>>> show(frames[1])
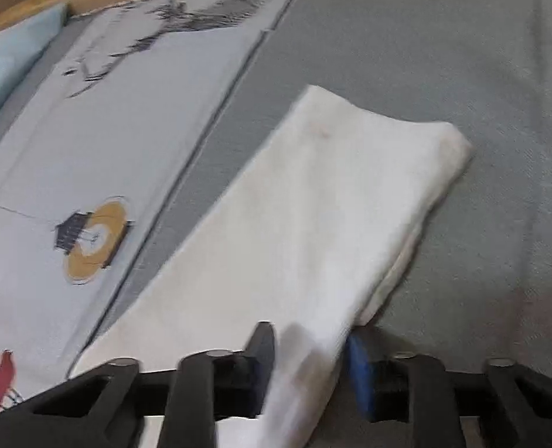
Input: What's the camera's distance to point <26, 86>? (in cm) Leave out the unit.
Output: 49.4
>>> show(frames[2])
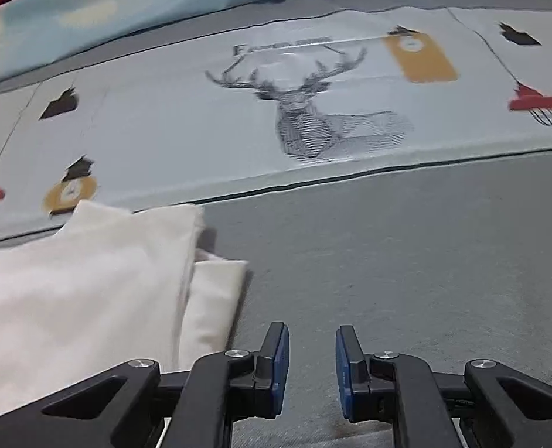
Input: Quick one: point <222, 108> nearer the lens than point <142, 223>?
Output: No.
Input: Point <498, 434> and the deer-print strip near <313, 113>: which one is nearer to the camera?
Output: point <498, 434>
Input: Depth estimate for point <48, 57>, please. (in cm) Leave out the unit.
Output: 61.5
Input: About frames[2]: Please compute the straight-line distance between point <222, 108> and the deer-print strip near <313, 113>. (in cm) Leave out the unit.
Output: 9.7
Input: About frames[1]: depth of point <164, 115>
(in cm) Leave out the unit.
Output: 31.0
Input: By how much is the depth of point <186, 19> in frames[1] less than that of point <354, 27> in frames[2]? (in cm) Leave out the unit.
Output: 14.0
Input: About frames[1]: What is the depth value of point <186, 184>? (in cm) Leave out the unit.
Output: 25.9
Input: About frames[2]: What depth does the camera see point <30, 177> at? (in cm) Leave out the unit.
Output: 42.2
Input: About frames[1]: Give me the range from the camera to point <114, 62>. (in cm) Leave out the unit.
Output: 40.2
